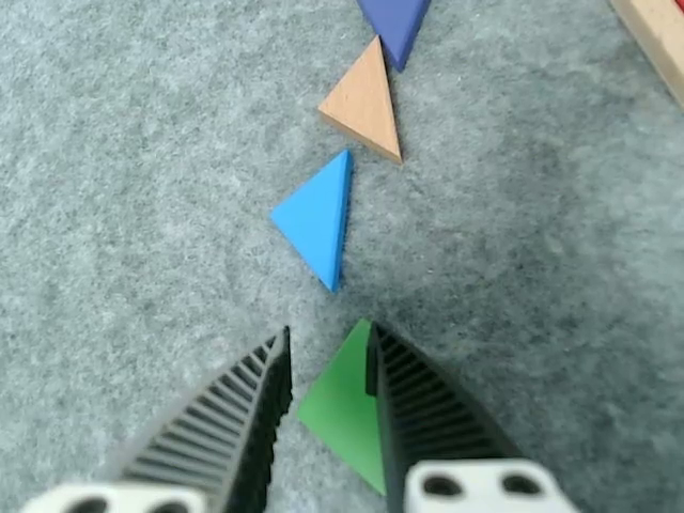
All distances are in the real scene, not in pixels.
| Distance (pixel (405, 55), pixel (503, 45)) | 3.2 centimetres. |
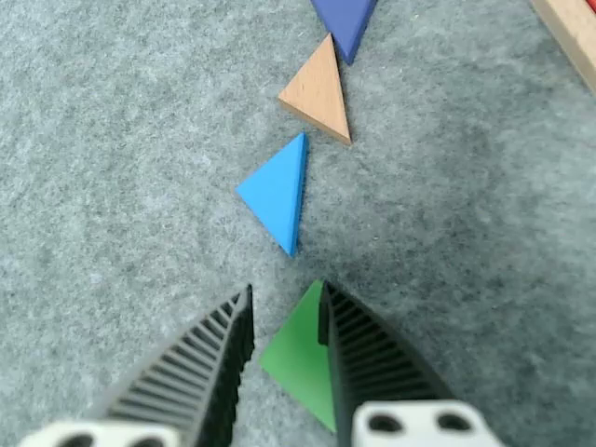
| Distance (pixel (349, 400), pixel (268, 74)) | 12.1 centimetres. |
